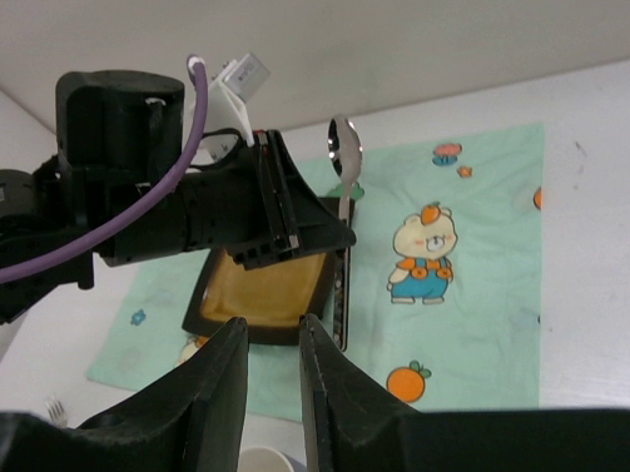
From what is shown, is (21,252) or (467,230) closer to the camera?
(21,252)

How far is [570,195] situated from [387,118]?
27.0cm

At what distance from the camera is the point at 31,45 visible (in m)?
0.758

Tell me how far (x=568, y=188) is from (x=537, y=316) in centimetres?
14.1

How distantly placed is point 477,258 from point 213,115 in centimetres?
28.7

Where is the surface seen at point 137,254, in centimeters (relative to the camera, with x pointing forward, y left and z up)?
(31.3, 11.5, -1.2)

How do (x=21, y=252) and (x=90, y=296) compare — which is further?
(x=90, y=296)

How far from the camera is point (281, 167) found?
37.0 cm

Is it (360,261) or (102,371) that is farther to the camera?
(102,371)

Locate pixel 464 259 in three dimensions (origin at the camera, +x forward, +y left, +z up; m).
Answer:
(0.496, -0.147, -0.024)

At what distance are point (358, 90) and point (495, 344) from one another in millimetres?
395

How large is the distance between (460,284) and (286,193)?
8.42 inches

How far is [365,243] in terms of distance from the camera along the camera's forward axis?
56.5 centimetres

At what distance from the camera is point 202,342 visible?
23.38 inches

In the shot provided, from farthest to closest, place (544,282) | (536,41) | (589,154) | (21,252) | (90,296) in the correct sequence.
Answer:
(90,296) → (536,41) → (589,154) → (544,282) → (21,252)

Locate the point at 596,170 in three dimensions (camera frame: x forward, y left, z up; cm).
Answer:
(49.1, -27.2, 6.3)

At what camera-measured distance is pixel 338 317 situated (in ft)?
1.393

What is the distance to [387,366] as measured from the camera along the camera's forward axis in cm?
46.8

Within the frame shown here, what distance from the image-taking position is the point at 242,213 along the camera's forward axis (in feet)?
1.152

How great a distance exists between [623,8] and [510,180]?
19.9 cm

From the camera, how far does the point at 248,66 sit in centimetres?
37.5

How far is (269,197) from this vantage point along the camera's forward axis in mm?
352

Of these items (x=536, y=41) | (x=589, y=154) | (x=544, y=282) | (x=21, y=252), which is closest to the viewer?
(x=21, y=252)
